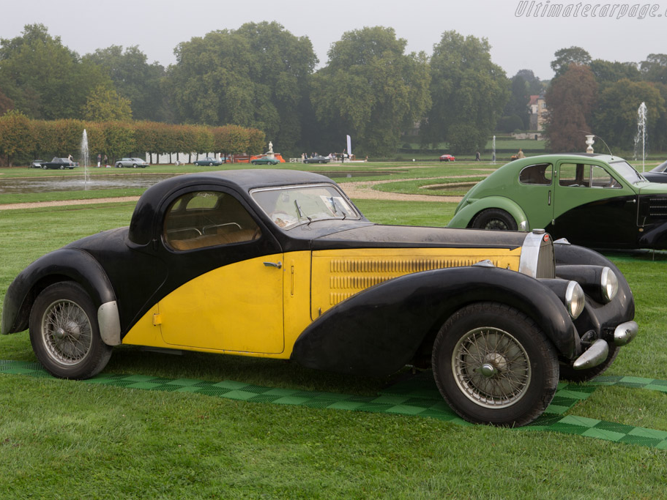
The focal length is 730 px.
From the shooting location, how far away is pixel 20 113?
78.8m

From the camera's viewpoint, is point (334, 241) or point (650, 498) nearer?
point (650, 498)

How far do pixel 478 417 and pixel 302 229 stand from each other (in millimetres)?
1834

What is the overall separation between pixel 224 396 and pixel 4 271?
23.5 ft

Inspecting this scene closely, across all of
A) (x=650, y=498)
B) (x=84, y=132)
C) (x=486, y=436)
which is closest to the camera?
(x=650, y=498)

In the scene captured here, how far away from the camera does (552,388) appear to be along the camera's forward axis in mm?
4313

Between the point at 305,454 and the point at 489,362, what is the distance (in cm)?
125

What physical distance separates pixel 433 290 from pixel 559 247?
6.45ft

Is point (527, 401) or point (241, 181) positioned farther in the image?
point (241, 181)

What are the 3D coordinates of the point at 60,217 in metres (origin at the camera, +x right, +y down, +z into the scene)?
(-7.86, -0.93, 20.82)

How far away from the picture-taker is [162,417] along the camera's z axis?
4763 millimetres

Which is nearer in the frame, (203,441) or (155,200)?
(203,441)

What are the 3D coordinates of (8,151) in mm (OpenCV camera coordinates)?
(-33983, -10332, 75552)

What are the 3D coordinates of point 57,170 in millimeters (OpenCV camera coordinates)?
(-25837, -7469, 67692)

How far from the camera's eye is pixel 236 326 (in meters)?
5.35

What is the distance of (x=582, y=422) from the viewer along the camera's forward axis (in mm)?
4562

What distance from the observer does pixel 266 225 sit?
5250mm

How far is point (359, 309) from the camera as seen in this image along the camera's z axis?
4.84 metres

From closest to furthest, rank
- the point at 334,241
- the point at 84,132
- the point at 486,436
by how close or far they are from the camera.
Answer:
the point at 486,436 → the point at 334,241 → the point at 84,132

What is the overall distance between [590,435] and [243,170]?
3.33 metres

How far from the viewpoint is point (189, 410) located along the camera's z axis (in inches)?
192

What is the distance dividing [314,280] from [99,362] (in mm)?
1946

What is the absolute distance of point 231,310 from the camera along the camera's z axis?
211 inches
